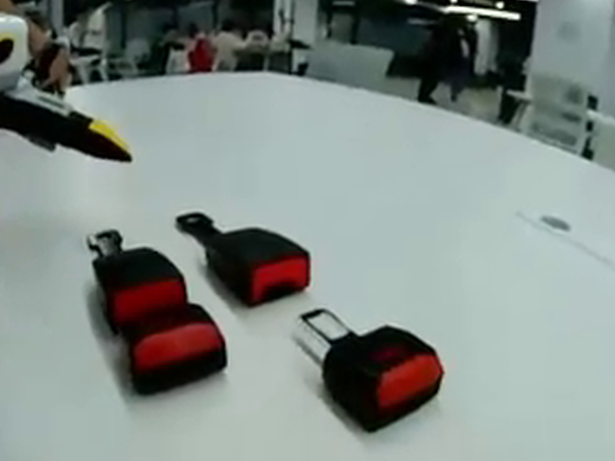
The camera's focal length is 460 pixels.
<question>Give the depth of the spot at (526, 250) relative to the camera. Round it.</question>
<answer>0.44 m</answer>
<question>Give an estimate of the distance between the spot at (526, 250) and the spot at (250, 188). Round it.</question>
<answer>0.31 m</answer>
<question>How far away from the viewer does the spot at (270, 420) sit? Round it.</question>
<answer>0.22 m</answer>
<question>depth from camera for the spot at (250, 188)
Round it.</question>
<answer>0.52 m</answer>
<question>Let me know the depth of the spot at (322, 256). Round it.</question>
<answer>0.38 m</answer>
